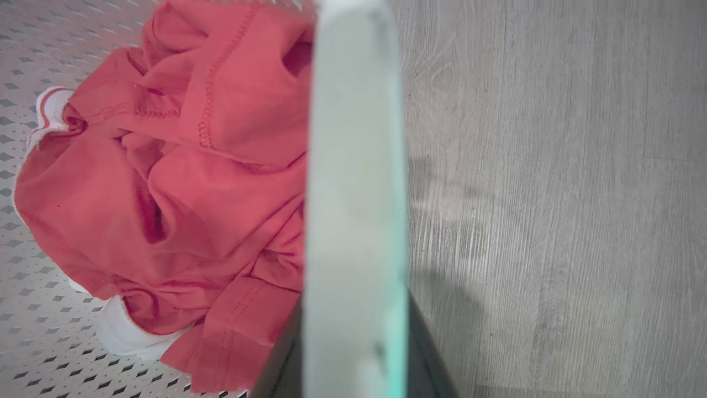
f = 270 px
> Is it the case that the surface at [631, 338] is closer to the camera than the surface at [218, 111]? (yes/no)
no
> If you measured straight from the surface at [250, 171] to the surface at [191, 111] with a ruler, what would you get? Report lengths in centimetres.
4
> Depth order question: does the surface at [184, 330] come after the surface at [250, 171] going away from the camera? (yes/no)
yes
